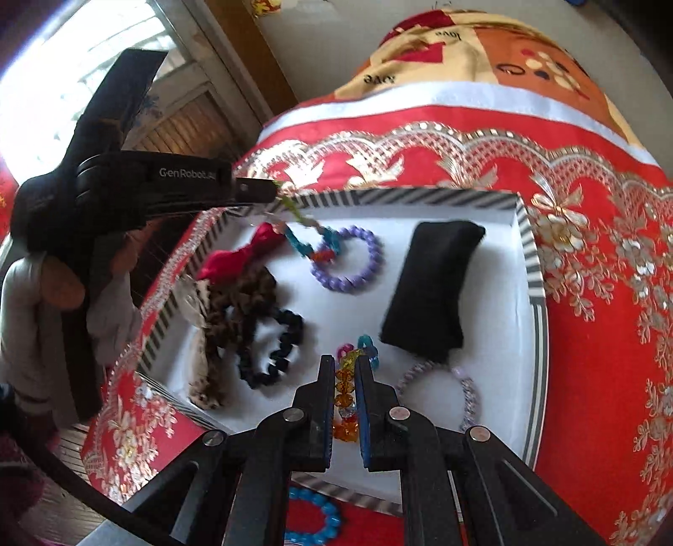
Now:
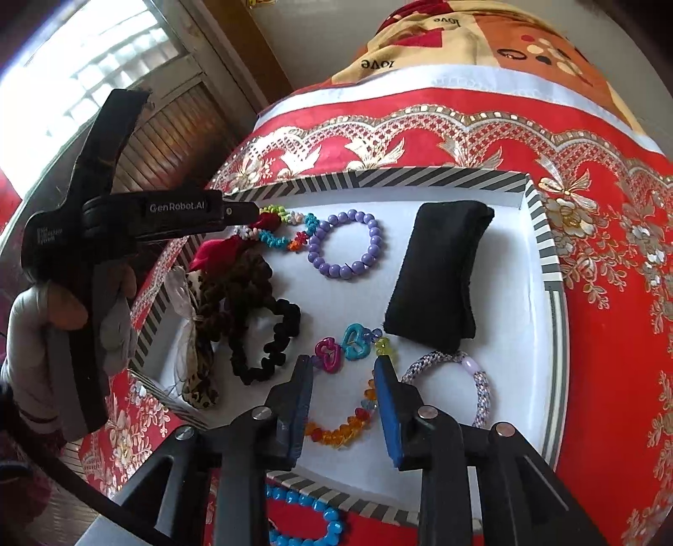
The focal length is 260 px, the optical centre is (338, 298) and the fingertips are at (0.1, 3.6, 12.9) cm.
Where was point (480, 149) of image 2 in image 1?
[476, 167]
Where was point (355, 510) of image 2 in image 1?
[351, 500]
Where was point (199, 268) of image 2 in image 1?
[207, 277]
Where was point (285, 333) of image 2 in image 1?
[288, 341]
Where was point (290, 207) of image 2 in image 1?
[295, 221]
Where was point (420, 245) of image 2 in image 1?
[415, 261]
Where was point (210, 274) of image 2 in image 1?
[217, 284]
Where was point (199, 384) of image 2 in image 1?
[207, 387]
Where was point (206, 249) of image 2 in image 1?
[214, 260]
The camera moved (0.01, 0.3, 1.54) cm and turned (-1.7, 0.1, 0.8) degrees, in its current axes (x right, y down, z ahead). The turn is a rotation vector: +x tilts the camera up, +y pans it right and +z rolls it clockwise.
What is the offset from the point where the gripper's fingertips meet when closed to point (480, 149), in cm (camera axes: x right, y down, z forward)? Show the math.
Match in image 1: (476, 167)
Lens distortion: too large to triangulate
Depth by eye ≈ 20.5 cm
Right of the camera ≈ 14.6 cm
Down from the camera ≈ -15.3 cm
From the fingertips = (right, down, depth) - fingertips = (14.6, -15.3, 20.5) - (0.1, 3.6, 12.9) = (14.5, -18.9, 7.6) cm
Between the fingers? no
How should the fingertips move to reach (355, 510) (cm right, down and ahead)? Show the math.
Match in image 1: (351, 500)
Lens distortion: too large to triangulate
Depth by eye ≈ 8.7 cm
Right of the camera ≈ 0.8 cm
Down from the camera ≈ 9.4 cm
From the fingertips = (right, down, depth) - fingertips = (0.8, 9.4, 8.7) - (0.1, 3.6, 12.9) = (0.7, 5.8, -4.2) cm
Between the fingers? no
